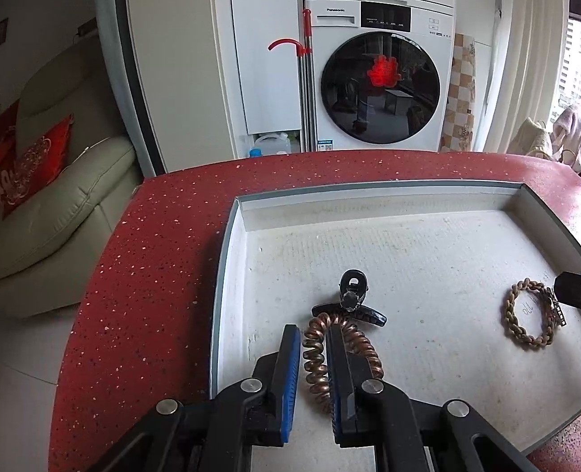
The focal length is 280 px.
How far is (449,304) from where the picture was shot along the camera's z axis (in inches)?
6.22

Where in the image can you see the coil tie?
(317, 361)

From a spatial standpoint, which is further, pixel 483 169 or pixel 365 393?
pixel 483 169

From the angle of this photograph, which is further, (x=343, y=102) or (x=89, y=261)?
(x=343, y=102)

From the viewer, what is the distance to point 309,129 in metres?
0.967

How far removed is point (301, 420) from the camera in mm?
119

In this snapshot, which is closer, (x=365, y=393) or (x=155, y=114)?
(x=365, y=393)

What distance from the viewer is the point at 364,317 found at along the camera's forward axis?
0.150 metres

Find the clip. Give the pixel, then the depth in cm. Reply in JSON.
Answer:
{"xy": [352, 301], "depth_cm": 15.1}

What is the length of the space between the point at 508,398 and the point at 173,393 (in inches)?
8.05

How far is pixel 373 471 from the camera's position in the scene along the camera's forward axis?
93 mm

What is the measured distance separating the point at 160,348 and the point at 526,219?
1.155 feet

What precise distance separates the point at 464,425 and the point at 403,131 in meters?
1.213

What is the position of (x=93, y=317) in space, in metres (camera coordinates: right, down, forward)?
(-0.172, 0.064, 0.185)

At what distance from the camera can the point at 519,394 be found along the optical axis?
10.1 cm

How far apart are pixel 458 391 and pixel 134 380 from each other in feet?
0.666

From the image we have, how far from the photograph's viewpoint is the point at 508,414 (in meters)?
0.095

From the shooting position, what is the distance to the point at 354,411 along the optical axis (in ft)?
0.219

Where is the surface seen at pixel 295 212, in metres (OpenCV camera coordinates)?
(0.004, -0.019, 0.225)
